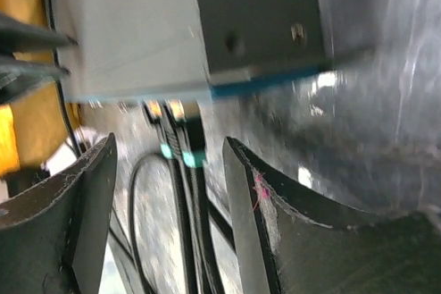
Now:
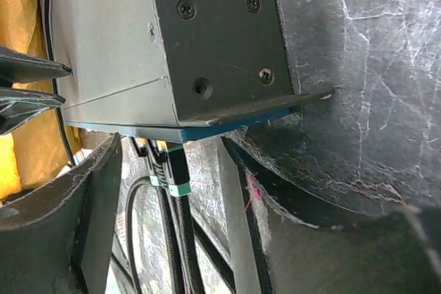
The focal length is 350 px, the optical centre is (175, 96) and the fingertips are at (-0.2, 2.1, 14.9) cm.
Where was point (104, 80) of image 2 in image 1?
[116, 46]
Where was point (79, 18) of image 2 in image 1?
out of view
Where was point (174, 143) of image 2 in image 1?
[194, 107]
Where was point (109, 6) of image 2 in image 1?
out of view
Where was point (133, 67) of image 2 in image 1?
[155, 26]
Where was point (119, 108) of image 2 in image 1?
[134, 74]
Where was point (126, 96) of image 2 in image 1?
[144, 59]
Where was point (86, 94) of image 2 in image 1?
[93, 64]
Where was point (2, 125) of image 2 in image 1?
[3, 96]
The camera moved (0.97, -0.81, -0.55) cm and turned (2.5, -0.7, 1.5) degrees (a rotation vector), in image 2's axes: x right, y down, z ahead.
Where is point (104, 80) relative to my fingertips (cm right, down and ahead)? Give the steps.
In image 1: (116, 46)
Lens distortion: small
With the camera's turn undone = (116, 46) rotated by (-2.5, 0.7, -1.5) degrees = (120, 63)
Disparity in y = 63 - 80 = -17 px
Pixels from centre = 63 - 96 = -33 px
Depth = (focal length · move down - pixels from centre · move ahead) / disparity = (350 · (-0.81) - (-33) · (-0.55)) / (-17) = (-283.5 - 18.15) / (-17) = -301.65 / (-17) = 17.7 cm
Right of the camera = (x - centre x) · depth / focal length = (104 - 175) · 17.7 / 350 = -3.6 cm
Down from the camera = (y - centre y) · depth / focal length = (80 - 96) · 17.7 / 350 = -0.8 cm
Offset = (right, down, depth) - fingertips = (-3.6, -0.8, 17.7) - (-0.2, 2.1, 14.9) = (-3.4, -2.9, 2.8) cm
Would the fingertips close on that exact spot? no
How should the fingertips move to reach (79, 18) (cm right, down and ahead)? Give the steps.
In image 1: out of view, so can't triangulate
Depth ≈ 21.8 cm
Right of the camera = (x - centre x) · depth / focal length = (79 - 175) · 21.8 / 350 = -6.0 cm
Down from the camera = (y - centre y) · depth / focal length = (18 - 96) · 21.8 / 350 = -4.9 cm
Offset = (right, down, depth) - fingertips = (-6.0, -4.9, 21.8) - (-0.2, 2.1, 14.9) = (-5.8, -7.0, 6.9) cm
Would the fingertips close on that exact spot? no
